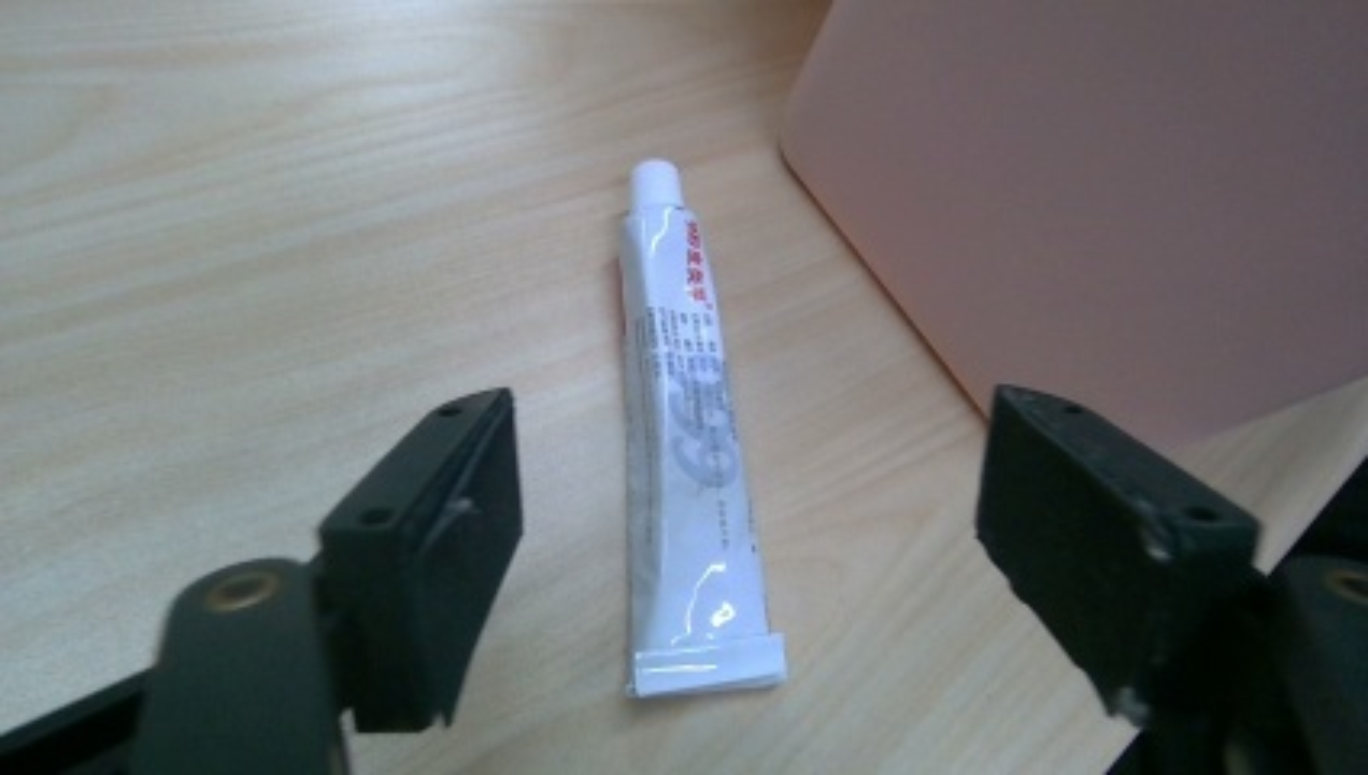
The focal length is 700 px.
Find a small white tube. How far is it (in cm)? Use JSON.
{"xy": [704, 644], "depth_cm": 13.9}
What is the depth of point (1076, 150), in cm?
14.9
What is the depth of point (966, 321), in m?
0.188
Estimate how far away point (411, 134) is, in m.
0.186
